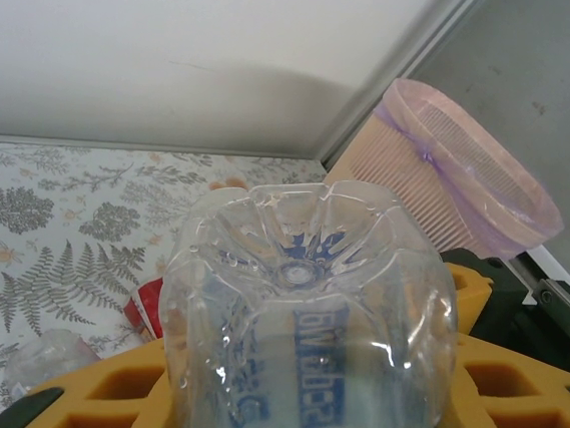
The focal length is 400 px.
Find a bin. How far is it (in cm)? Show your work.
Position in the image: (459, 187)
Endpoints: (364, 125), (550, 238)
Size in the image = √((550 − 364)² + (238 − 125)²) = 218 px
Actual size ≈ 22.7 cm
Distance = focal length × actual size ÷ size in the image = 400 × 22.7 ÷ 218 = 41.7 cm
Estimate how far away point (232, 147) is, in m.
0.789
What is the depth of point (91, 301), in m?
0.400
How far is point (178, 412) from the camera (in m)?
0.058
